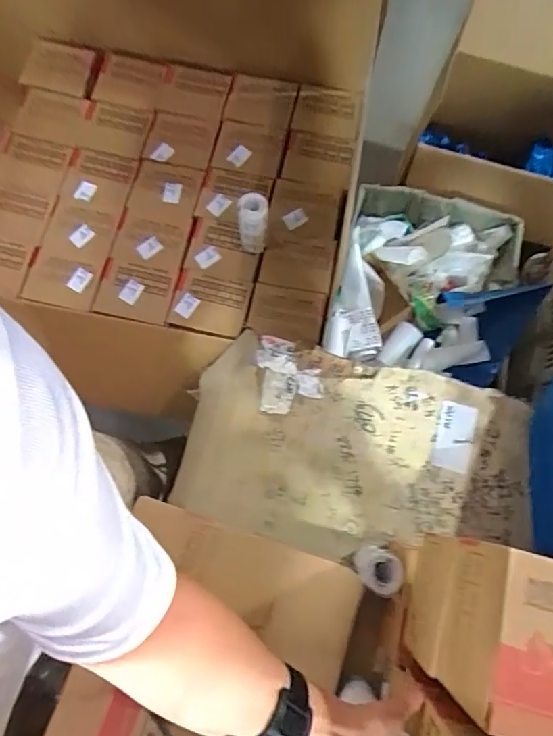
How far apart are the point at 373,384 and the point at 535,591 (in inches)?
15.75

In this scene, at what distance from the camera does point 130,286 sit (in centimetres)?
84.5

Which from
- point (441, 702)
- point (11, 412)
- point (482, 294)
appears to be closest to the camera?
point (11, 412)

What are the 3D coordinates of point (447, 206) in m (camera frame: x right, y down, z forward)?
(0.389, -0.368, 1.097)

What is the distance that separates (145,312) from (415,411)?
47.6cm

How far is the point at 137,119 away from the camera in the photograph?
36.25 inches

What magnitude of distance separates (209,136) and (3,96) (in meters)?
0.517

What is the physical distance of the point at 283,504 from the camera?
2.315ft

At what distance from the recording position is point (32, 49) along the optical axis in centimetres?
95.8

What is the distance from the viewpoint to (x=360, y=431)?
0.728 meters

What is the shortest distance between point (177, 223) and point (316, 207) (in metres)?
0.257

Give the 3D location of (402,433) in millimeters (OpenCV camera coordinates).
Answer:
(191, 99, 730)

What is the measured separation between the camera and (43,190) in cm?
91.4

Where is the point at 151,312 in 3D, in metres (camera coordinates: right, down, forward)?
(-0.216, -0.096, 0.828)

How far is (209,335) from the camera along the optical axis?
2.662 feet

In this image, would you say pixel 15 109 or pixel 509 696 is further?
pixel 15 109

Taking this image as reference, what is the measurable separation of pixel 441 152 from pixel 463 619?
0.964 meters

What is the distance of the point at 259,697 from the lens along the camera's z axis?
37.4cm

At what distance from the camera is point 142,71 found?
94.9 cm

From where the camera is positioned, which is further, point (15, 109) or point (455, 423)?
point (15, 109)

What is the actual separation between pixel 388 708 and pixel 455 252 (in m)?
0.914

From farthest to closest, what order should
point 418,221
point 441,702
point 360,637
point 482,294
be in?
point 418,221 → point 482,294 → point 360,637 → point 441,702

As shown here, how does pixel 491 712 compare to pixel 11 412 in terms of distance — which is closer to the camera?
pixel 11 412
